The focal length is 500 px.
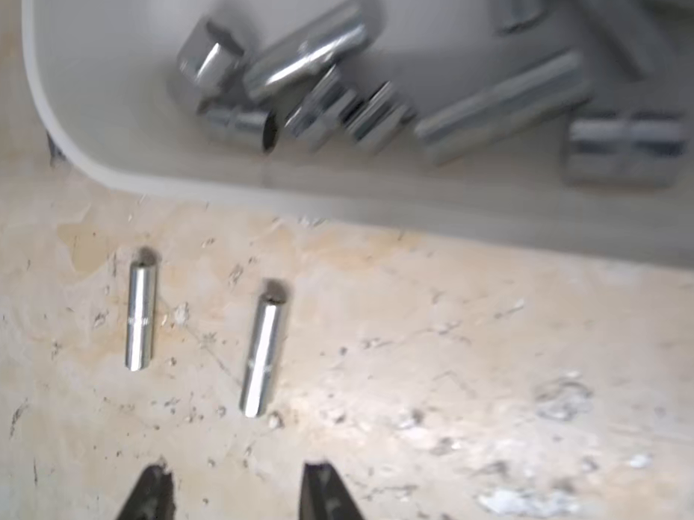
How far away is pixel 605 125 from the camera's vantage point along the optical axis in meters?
0.16

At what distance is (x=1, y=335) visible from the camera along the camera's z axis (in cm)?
24.8

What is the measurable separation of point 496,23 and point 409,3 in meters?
0.03

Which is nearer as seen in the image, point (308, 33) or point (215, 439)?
point (308, 33)

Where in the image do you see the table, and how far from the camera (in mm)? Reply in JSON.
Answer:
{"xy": [492, 390], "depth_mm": 193}

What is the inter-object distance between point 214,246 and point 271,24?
0.09 metres

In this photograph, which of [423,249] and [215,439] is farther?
[215,439]

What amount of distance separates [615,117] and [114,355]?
213mm

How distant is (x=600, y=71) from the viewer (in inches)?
6.41

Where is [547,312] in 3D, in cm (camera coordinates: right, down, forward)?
(6.0, 1.4, 18.5)

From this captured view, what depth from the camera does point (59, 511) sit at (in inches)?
10.14

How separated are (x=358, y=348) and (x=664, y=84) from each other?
11.9cm

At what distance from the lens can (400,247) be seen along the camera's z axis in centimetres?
19.1

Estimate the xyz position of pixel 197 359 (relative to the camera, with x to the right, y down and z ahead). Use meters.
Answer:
(-0.067, 0.041, 0.220)

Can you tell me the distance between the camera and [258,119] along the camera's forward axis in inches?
7.08

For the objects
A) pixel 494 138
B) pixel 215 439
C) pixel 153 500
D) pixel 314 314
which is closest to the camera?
pixel 153 500

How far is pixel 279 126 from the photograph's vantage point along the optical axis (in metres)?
0.19

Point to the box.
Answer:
(74, 2)

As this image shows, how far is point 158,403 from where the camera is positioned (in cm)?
22.9
